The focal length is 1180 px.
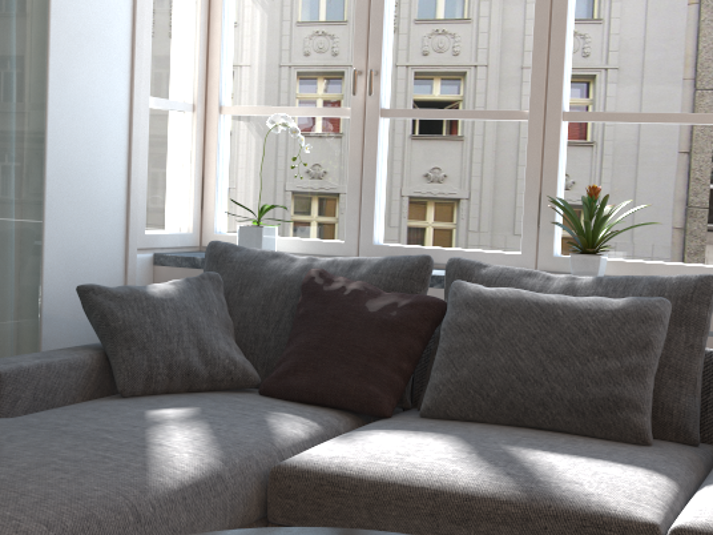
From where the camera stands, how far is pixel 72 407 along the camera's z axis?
3.29m

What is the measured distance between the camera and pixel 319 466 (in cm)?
284

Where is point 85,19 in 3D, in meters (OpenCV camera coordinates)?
(-0.91, -0.83, 3.96)

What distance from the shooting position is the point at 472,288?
3482 millimetres

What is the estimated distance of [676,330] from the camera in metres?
3.31

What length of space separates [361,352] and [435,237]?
197 ft

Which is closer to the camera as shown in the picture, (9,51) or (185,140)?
(9,51)

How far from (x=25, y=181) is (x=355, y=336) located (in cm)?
117

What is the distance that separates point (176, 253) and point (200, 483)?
192cm

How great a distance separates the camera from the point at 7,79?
3634 millimetres

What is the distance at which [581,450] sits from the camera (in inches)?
118

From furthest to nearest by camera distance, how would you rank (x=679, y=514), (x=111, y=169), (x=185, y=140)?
(x=185, y=140) → (x=111, y=169) → (x=679, y=514)

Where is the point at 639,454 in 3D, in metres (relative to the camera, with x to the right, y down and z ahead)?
(0.72, 0.48, 3.00)

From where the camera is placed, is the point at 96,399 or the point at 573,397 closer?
the point at 573,397

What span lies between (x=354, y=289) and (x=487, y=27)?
197 ft

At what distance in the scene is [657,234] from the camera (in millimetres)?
57879

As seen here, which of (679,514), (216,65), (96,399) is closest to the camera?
(679,514)

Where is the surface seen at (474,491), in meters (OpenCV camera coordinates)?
(0.27, 0.51, 2.67)

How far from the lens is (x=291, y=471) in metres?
2.84

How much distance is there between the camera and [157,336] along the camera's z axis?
355cm

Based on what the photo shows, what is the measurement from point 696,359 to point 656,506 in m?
0.80

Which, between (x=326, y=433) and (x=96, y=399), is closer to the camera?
(x=326, y=433)

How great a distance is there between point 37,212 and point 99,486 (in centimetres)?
156
